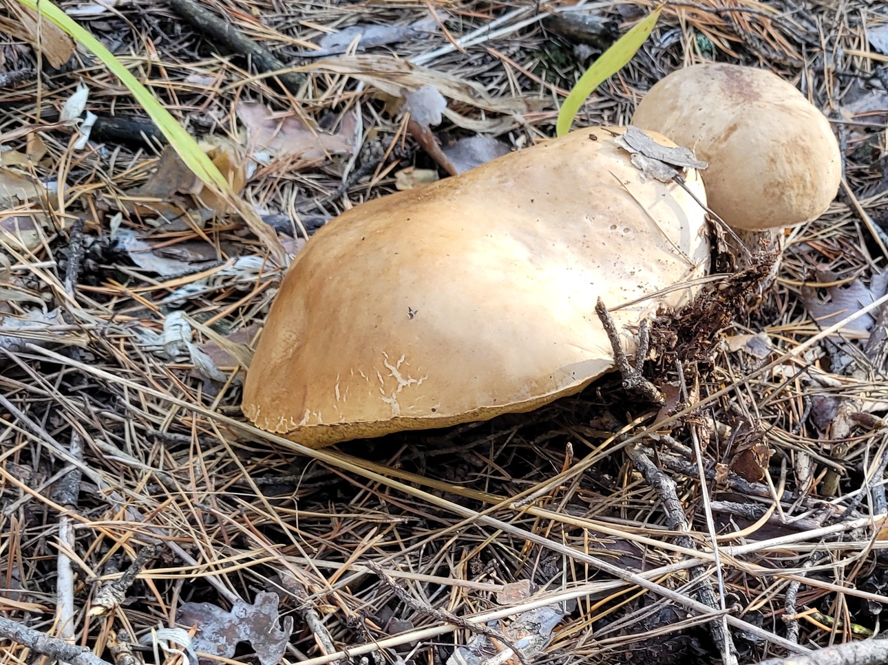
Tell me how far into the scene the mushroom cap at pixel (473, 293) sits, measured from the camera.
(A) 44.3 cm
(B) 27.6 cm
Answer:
A
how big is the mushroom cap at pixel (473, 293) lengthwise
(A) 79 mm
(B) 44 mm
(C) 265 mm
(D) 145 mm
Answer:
D
